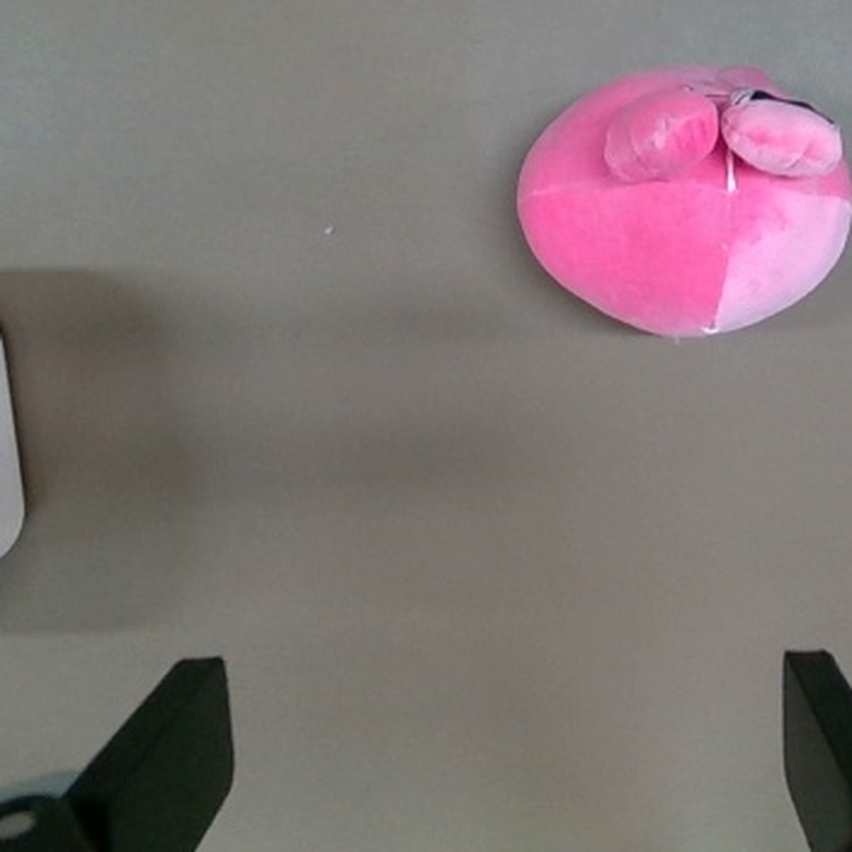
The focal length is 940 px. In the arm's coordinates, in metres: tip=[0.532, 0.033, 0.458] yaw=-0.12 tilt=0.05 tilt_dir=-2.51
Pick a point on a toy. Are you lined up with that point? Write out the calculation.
Toy: pixel (683, 229)
Going straight down, the gripper lands at: (572, 314)
Offset right in the picture ≈ 0.059 m
Offset up in the picture ≈ 0.062 m
Picture right, in the arm's axes = (cos(yaw), sin(yaw)) = (cos(-0.12), sin(-0.12)) = (0.993, -0.120)
Picture up, in the arm's axes = (-sin(yaw), cos(yaw)) = (0.120, 0.993)
Move = offset right × picture right + offset up × picture up = 0.059 × (0.993, -0.120) + 0.062 × (0.120, 0.993) = (0.066, 0.054) m
Goal = tip + move = (0.532, 0.033) + (0.066, 0.054) = (0.598, 0.087) m
Length of the move = √(0.066² + 0.054²) = 0.085 m
Lined up (within 0.02 m)? 0.085 ≥ 0.02, so no
